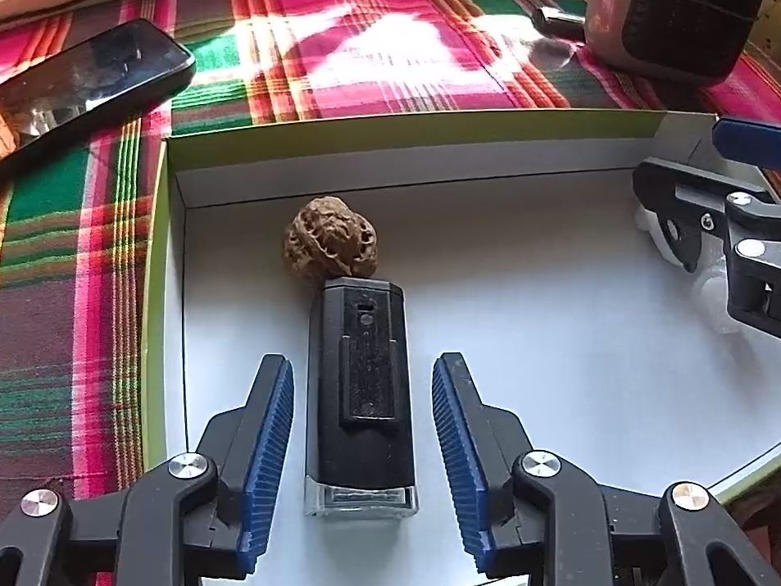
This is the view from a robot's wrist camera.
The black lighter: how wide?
To fit around the black lighter, the fingers should spread 1.0 inches.

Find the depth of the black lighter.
Relative to the camera, the black lighter sits at a depth of 4.9 inches.

